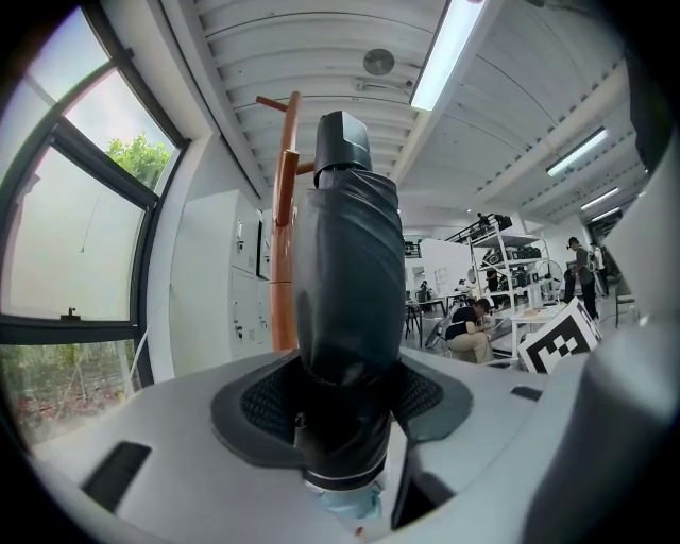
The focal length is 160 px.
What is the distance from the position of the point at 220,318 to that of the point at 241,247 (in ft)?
1.273

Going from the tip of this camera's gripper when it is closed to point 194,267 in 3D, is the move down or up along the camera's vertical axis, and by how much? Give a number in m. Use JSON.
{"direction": "up", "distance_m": 0.080}

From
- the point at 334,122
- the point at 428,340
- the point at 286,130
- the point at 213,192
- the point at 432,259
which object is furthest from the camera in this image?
the point at 432,259

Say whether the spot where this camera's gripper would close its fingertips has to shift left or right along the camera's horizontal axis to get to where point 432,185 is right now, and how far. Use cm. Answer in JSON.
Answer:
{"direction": "right", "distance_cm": 152.1}

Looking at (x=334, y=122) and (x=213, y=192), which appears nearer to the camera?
(x=334, y=122)

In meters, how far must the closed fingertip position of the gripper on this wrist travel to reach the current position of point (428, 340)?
2.758

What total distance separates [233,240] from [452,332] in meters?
2.677

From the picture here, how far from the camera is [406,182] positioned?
223.1cm

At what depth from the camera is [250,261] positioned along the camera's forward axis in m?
0.913

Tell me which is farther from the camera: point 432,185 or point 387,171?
point 432,185

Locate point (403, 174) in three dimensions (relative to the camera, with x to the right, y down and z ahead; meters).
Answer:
(0.810, -1.270, 1.821)

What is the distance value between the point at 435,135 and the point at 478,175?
1.331 metres

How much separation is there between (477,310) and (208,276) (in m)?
2.855

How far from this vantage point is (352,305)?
0.082 metres

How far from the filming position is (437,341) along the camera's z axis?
2.134 meters

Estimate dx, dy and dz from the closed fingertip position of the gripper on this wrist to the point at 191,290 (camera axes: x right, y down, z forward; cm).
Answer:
(-76.7, 4.0, 53.4)

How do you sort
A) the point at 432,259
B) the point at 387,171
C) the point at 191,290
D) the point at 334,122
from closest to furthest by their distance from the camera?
the point at 334,122
the point at 191,290
the point at 387,171
the point at 432,259

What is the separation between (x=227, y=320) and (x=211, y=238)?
43.4cm

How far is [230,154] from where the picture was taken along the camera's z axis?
120.9 centimetres

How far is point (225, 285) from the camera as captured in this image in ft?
2.179

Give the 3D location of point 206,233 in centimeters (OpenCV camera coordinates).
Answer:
(-72.1, -21.1, 70.5)

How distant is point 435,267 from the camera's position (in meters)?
5.897

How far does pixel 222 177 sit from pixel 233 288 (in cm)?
117.5

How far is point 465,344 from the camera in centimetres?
168.5

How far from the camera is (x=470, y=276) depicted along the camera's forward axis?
4969 mm

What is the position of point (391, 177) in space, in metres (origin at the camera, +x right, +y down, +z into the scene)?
(0.718, -1.339, 2.027)
